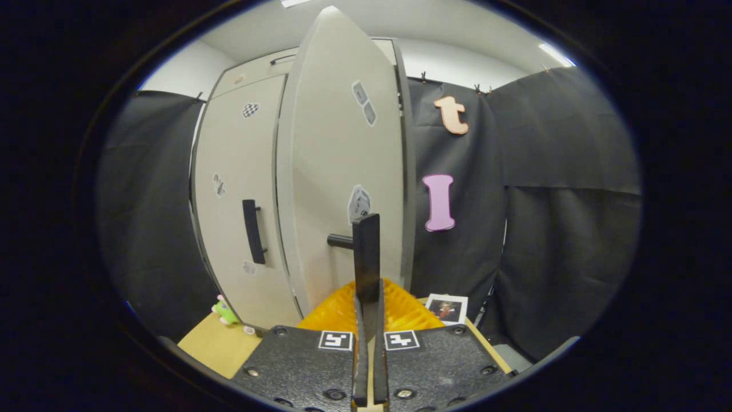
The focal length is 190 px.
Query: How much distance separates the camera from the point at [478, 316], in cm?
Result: It's 98.2 cm away.
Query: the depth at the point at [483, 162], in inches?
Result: 33.6 in, roughly.
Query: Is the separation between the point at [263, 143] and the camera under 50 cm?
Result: Yep
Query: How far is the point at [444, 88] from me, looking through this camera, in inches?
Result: Roughly 31.8 in from the viewpoint.
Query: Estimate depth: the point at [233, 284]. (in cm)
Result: I'd estimate 36.1 cm.
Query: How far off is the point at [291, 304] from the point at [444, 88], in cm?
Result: Approximately 136.5 cm.
